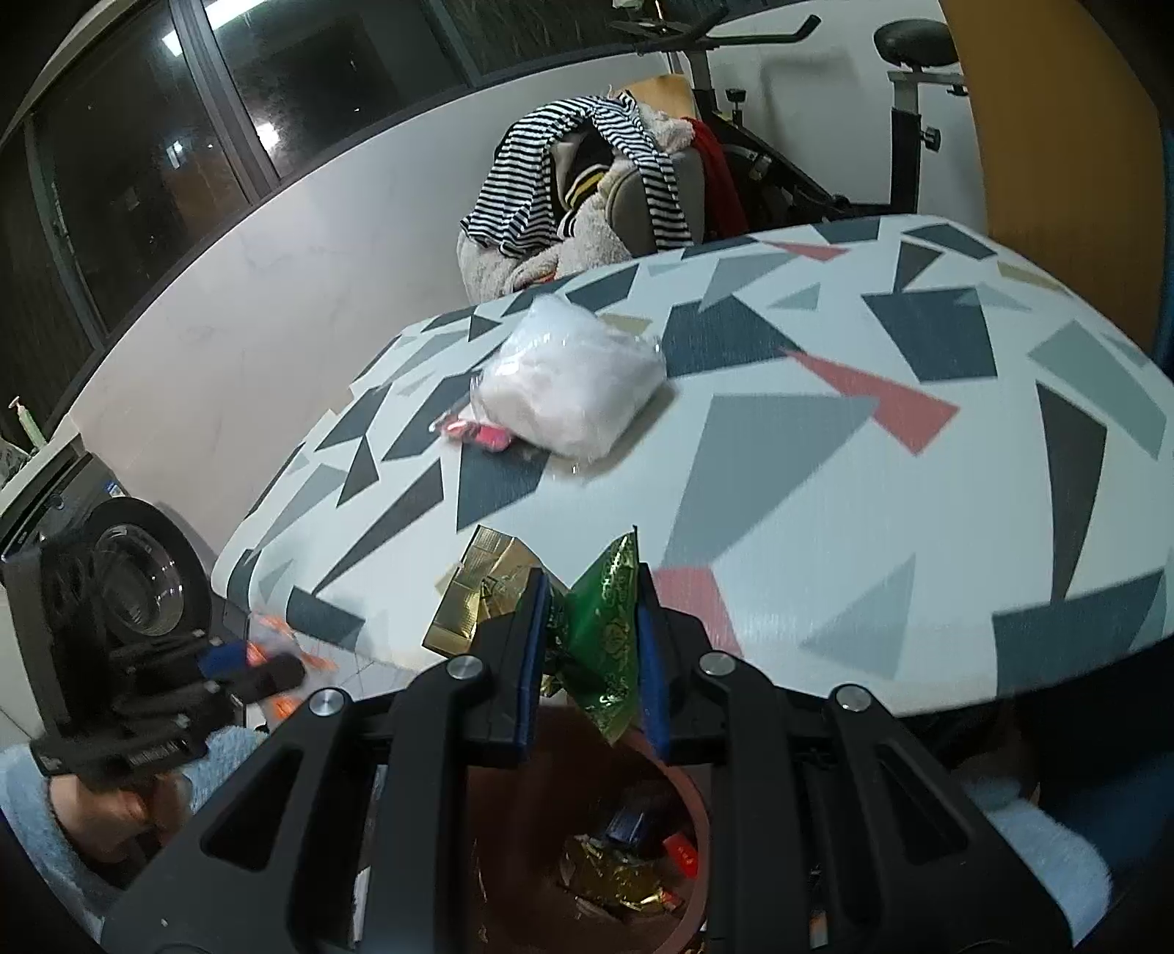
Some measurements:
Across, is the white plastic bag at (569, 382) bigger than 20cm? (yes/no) No.
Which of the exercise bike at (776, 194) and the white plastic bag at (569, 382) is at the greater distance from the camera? The exercise bike.
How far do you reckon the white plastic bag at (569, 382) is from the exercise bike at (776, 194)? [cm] 108.2cm.
